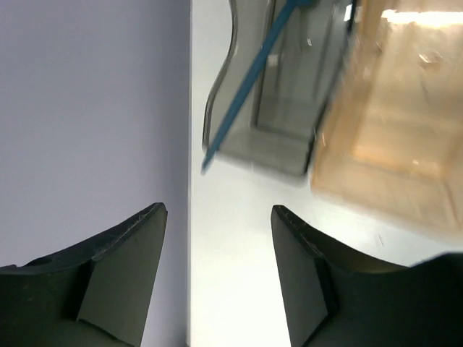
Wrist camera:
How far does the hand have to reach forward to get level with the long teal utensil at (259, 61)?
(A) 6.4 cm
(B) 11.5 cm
(B) 11.5 cm
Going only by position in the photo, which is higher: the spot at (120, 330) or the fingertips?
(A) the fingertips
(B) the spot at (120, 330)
(A) the fingertips
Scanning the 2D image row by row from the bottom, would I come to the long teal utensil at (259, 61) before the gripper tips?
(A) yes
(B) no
(B) no
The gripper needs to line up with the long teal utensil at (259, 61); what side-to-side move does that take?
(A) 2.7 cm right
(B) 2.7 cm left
(A) 2.7 cm right
